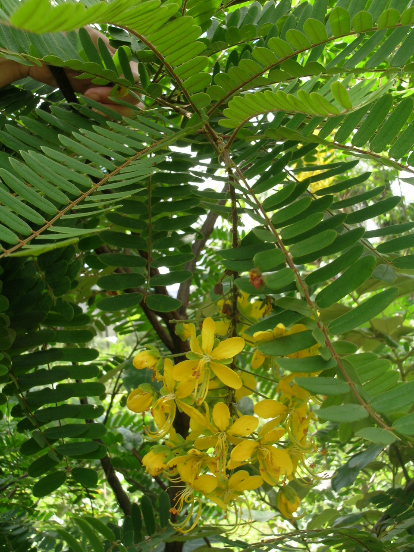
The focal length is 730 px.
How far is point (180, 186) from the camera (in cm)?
58.1
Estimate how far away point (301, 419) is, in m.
0.496
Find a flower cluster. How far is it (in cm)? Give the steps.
Position in the image: (221, 424)
Endpoints: (191, 323), (239, 519)
Apparent size = √((239 − 191)² + (519 − 323)²) = 202 px
Actual size ≈ 13.8 cm
Distance from the camera = focal length × actual size ÷ apparent size = 730 × 13.8 ÷ 202 = 49.9 cm
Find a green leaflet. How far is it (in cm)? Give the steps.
Position in the image: (363, 312)
Endpoints: (330, 332), (398, 290)
Apparent size = √((398 − 330)² + (332 − 290)²) = 80 px
Actual size ≈ 4.7 cm
Distance from the camera = focal length × actual size ÷ apparent size = 730 × 4.7 ÷ 80 = 42.9 cm
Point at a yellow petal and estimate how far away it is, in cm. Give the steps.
Position in the image: (207, 335)
Endpoints: (207, 354), (208, 317)
Apparent size = √((208 − 207)² + (354 − 317)²) = 37 px
Actual size ≈ 2.5 cm
Distance from the camera = focal length × actual size ÷ apparent size = 730 × 2.5 ÷ 37 = 49.3 cm
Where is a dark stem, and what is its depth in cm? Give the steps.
Position in the image: (111, 475)
Endpoints: (80, 398), (128, 515)
Apparent size = √((128 − 80)² + (515 − 398)²) = 126 px
Actual size ≈ 13.4 cm
Distance from the camera = focal length × actual size ÷ apparent size = 730 × 13.4 ÷ 126 = 77.6 cm
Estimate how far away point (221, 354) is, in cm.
48.0
